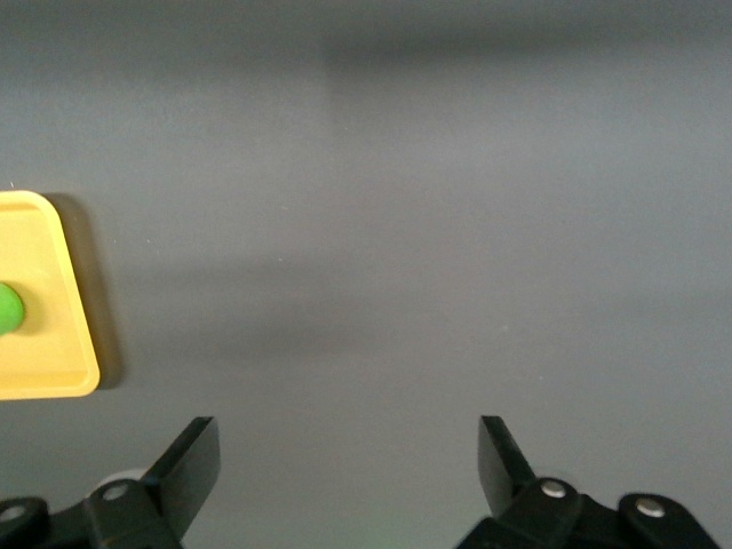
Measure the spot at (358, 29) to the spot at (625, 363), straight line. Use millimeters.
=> approx 511 mm
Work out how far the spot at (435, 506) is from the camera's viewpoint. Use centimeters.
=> About 62.5 cm.
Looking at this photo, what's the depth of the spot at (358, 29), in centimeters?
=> Maybe 47.0 cm.
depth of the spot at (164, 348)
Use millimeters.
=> About 576 mm from the camera.
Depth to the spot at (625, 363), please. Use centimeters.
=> Somewhere near 55.8 cm.
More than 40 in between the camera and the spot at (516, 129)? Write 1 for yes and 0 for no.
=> 0
